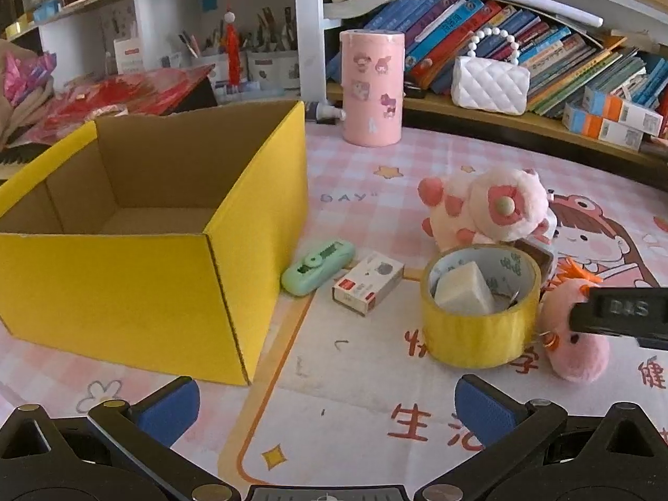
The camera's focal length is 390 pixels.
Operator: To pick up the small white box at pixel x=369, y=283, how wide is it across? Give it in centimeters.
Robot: 3.4 cm
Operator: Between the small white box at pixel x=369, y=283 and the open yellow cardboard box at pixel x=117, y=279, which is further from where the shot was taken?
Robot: the small white box
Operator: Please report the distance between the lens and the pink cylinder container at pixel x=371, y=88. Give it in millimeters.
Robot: 474 mm
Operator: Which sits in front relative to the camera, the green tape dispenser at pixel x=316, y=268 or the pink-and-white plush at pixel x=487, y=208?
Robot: the pink-and-white plush
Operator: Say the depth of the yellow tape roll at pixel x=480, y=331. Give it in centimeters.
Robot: 22.5 cm
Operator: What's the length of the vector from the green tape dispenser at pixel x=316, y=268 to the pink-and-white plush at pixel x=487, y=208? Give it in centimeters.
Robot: 13.9 cm
